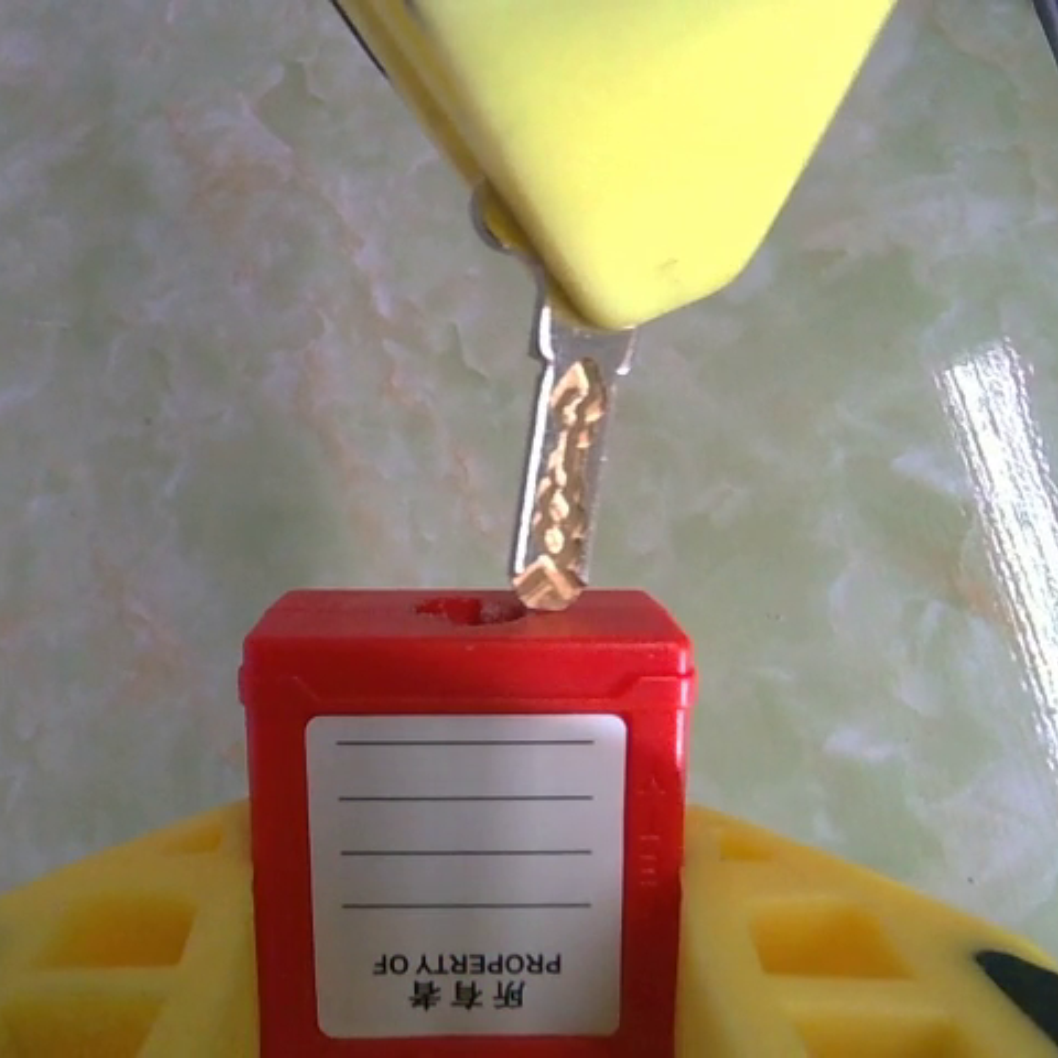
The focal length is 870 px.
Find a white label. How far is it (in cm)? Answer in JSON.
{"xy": [463, 832], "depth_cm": 7.3}
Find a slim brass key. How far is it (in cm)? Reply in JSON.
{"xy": [580, 358], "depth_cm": 7.8}
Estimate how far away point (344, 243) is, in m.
0.348
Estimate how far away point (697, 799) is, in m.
0.260
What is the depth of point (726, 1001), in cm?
5.7
